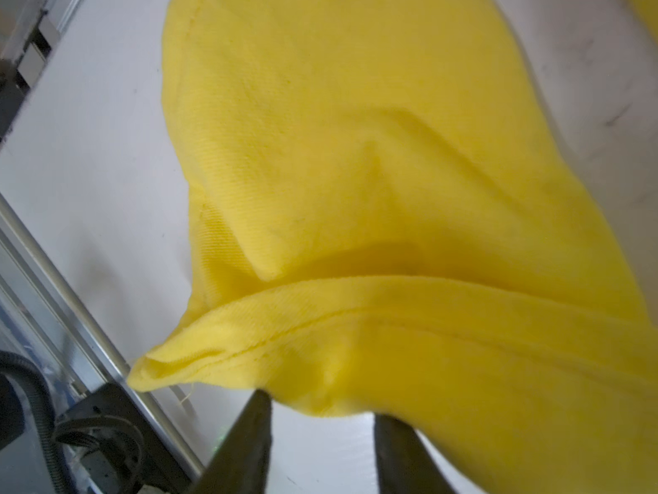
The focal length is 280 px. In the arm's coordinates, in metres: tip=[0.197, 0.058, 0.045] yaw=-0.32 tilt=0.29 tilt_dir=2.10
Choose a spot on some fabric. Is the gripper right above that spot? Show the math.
Fabric: at (465, 260)
Spot straight below the gripper: (321, 409)
Offset right in the picture: about 0.046 m
Offset up in the picture: about 0.044 m
Picture right, in the arm's axes = (cos(yaw), sin(yaw)) = (cos(-0.32), sin(-0.32)) = (0.949, -0.315)
Picture up, in the arm's axes = (-sin(yaw), cos(yaw)) = (0.315, 0.949)
Move = offset right * picture right + offset up * picture up = 0.046 * (0.949, -0.315) + 0.044 * (0.315, 0.949) = (0.058, 0.027) m
Target = tip + move = (0.197, 0.058) + (0.058, 0.027) = (0.255, 0.085) m
Length of the move = sqrt(0.058^2 + 0.027^2) = 0.064 m
Lined up (within 0.02 m)? 0.064 >= 0.02, so no
